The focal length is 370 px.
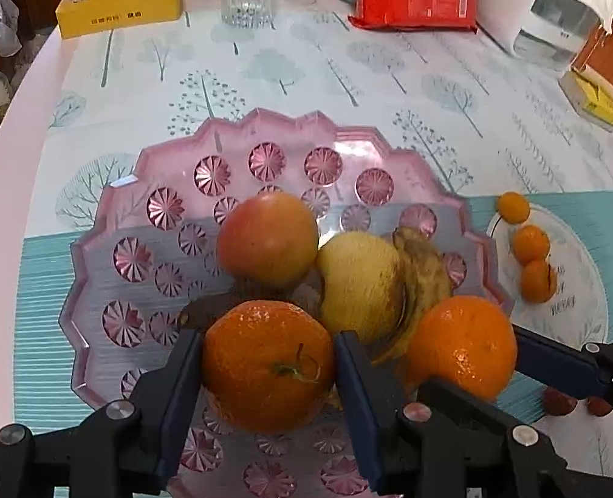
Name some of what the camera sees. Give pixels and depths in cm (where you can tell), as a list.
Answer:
- pink scalloped glass plate (119, 254)
- green stem stub (294, 368): 10.2 cm

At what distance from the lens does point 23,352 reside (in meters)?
0.207

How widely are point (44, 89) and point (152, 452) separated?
1.482ft

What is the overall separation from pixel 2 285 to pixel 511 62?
0.842 m

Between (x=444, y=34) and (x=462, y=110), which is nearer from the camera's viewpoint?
(x=462, y=110)

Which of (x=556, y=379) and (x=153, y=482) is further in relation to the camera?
(x=556, y=379)

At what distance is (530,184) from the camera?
1.322 ft

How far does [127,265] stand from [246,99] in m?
0.237

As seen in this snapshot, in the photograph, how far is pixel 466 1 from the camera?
52.8 centimetres

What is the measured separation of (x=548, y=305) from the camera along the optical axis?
1.050ft

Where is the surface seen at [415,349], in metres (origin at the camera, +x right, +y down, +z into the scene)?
(0.042, 0.037, 0.133)

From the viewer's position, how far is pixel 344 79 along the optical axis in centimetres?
42.2

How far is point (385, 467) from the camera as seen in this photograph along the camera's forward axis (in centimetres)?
6.7

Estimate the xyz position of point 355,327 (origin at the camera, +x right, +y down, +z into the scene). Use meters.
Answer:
(0.029, 0.045, 0.213)

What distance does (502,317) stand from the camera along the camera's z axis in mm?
129

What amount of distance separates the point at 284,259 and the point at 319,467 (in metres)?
0.124

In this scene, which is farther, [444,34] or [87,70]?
[444,34]

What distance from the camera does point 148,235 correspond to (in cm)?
22.9
